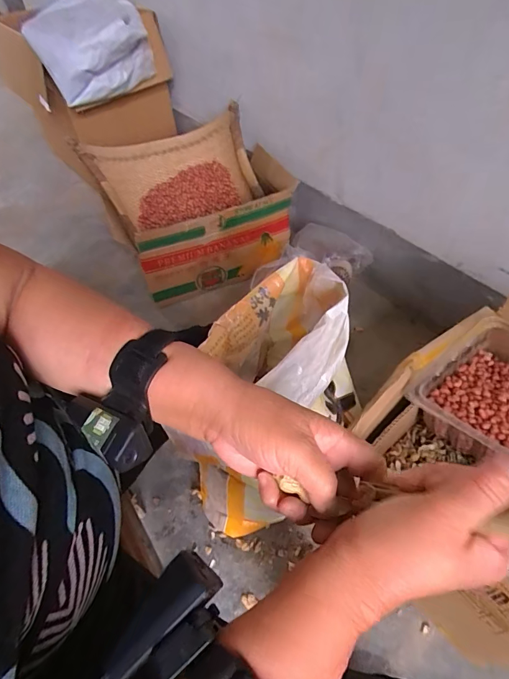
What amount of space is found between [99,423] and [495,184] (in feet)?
2.784

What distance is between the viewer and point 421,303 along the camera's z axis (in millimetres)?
1023

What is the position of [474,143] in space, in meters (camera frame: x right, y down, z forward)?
(0.421, -0.374, 0.782)

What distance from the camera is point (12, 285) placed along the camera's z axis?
0.977 ft

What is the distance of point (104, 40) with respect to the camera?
1243 mm

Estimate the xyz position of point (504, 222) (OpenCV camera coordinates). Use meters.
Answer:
(0.488, -0.226, 0.794)

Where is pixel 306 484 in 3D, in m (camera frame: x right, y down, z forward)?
(0.033, 0.094, 0.251)

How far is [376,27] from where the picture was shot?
85.0 cm

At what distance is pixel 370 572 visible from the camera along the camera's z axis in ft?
0.686

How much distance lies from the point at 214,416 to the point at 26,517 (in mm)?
131

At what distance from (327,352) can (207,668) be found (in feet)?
1.186

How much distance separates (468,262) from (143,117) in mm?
1411

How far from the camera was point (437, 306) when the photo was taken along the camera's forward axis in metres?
0.987

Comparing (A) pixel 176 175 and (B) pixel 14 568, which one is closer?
(B) pixel 14 568

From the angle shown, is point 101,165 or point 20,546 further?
point 101,165

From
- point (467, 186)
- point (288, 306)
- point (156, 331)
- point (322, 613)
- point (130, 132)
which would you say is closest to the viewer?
point (322, 613)

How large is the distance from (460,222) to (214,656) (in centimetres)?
91.4

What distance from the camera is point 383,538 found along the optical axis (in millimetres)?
213

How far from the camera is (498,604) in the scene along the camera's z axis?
441mm

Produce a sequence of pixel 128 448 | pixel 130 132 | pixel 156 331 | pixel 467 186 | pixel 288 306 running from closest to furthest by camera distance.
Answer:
pixel 128 448 → pixel 156 331 → pixel 288 306 → pixel 467 186 → pixel 130 132

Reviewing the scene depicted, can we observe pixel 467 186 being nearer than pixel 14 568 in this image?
No

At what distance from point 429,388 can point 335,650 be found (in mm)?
550

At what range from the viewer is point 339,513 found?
268mm
